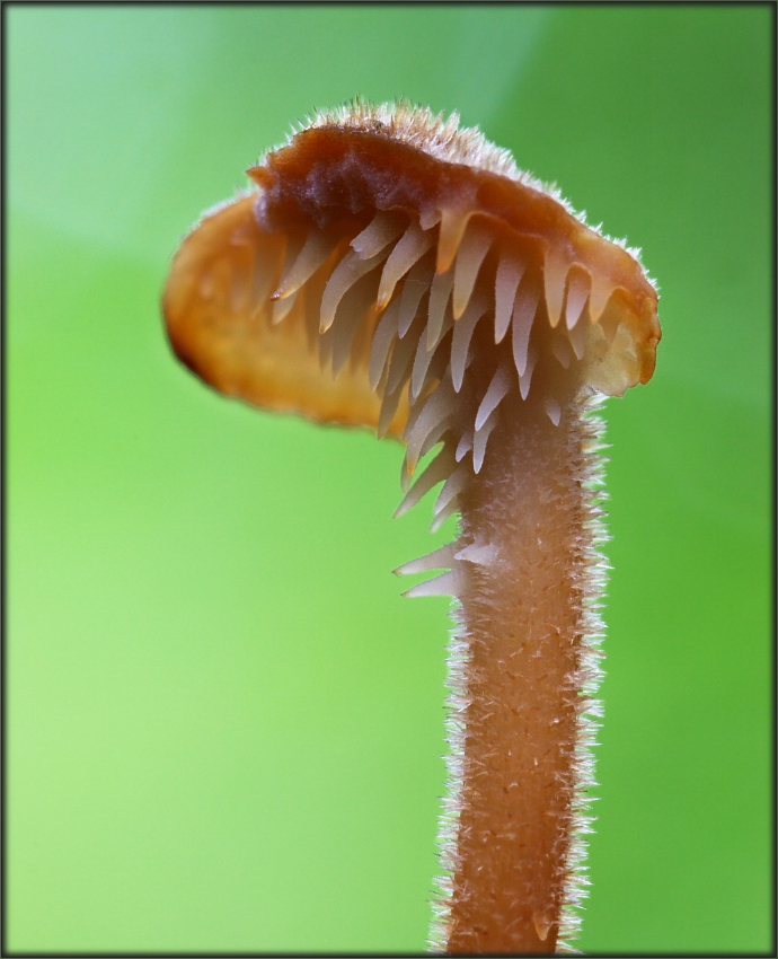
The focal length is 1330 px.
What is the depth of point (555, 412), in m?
0.03
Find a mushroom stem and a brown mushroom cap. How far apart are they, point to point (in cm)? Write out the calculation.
Mushroom stem: pixel (527, 683), depth ≈ 3.3 cm
Brown mushroom cap: pixel (407, 287), depth ≈ 3.3 cm
Gap in the image plane ≈ 1.0 cm
Depth gap = 3.3 - 3.3 = 0.0 cm
Distance = √(gap in the image plane² + depth gap²) = √(1.0² + 0.0²) = 1.0 cm
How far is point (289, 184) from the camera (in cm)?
3.3
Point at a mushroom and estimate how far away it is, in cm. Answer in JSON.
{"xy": [509, 425], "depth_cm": 3.4}
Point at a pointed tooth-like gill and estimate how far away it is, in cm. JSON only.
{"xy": [465, 337], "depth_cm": 3.2}
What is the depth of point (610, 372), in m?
0.03
